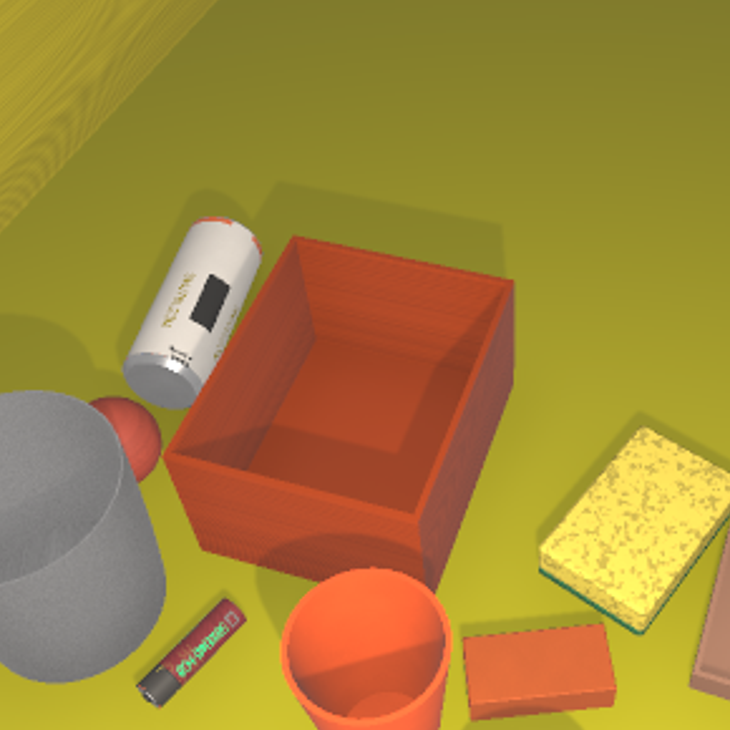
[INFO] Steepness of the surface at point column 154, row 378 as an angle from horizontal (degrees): 90°
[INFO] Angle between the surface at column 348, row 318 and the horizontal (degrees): 90°
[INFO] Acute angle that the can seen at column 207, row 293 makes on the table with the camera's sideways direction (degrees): 76°
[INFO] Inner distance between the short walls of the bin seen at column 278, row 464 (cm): 17 centimetres
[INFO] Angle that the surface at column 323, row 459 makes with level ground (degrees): 0°
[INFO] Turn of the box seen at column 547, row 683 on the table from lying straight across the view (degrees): 2°
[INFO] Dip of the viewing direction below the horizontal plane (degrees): 49°
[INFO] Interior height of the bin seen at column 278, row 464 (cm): 9 centimetres
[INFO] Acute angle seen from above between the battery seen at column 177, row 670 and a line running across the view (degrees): 49°
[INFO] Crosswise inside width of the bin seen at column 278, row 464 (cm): 13 centimetres
